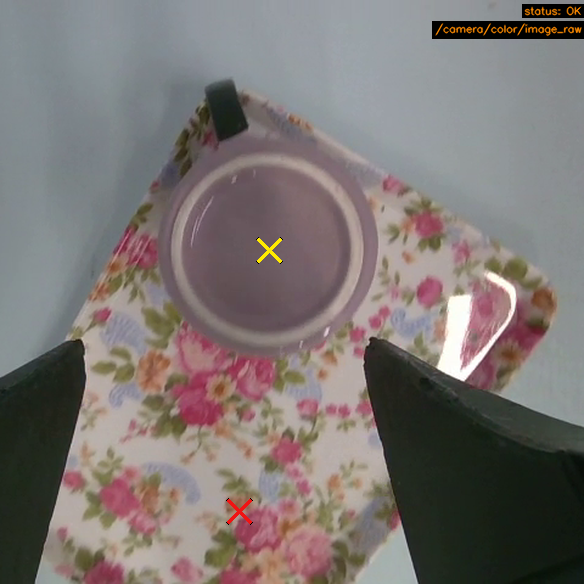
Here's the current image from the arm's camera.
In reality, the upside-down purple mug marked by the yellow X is 7.9cm wide.
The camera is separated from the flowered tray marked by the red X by 28.6cm.
